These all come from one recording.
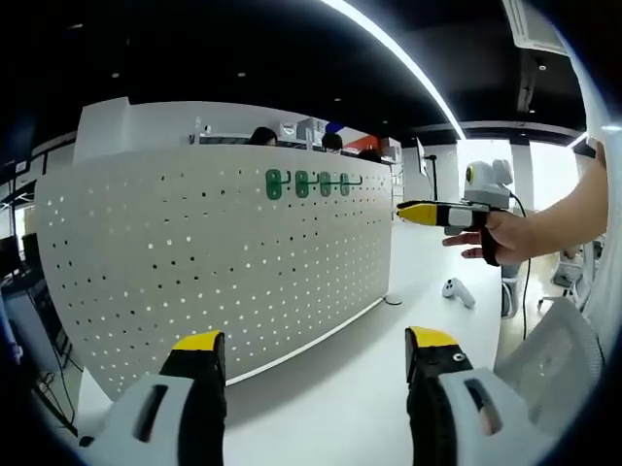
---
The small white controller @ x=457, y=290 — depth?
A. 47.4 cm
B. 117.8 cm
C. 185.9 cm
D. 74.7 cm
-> A
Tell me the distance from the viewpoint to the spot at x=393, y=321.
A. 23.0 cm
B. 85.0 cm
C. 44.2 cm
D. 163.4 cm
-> C
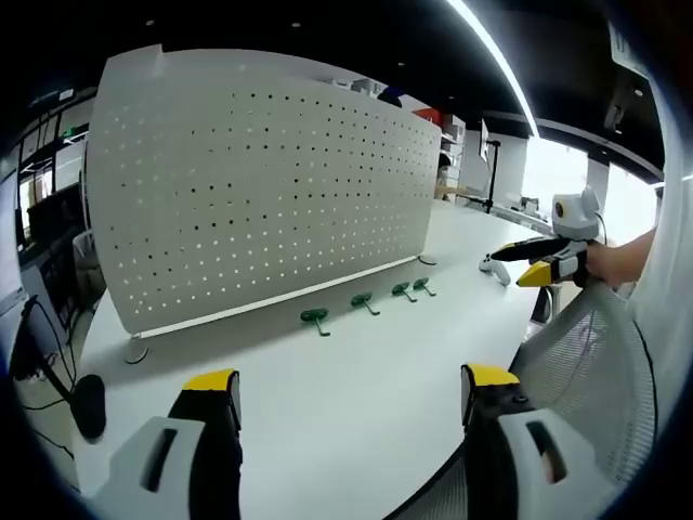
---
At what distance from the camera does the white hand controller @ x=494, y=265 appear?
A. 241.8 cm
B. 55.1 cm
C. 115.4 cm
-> B
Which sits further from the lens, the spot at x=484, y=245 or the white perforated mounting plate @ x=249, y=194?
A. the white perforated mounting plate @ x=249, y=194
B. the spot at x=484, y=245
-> B
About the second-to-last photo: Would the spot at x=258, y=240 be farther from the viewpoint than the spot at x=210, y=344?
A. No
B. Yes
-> B
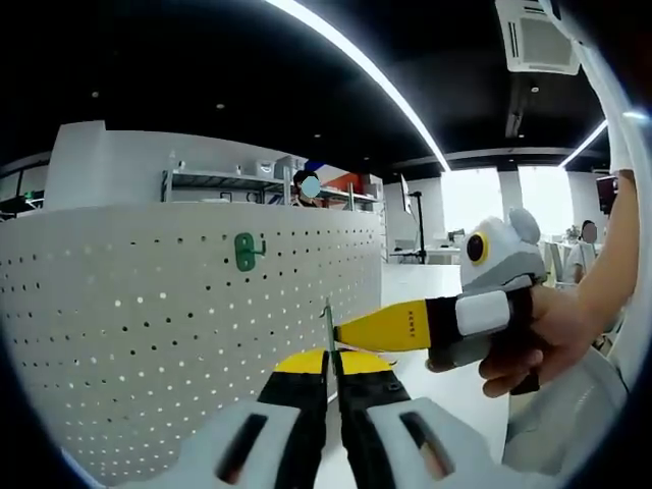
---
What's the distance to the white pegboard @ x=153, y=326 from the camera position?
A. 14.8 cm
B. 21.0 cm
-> A
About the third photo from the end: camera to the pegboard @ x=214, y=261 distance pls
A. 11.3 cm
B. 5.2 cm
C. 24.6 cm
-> C
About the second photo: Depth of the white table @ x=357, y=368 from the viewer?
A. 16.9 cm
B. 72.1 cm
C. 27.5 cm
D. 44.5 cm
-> C
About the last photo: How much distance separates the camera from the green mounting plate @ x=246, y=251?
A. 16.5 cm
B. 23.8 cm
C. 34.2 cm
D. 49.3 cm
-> B
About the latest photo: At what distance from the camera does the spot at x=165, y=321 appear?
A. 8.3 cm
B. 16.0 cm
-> B
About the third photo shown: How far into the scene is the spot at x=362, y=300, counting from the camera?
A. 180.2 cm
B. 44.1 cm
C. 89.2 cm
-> B
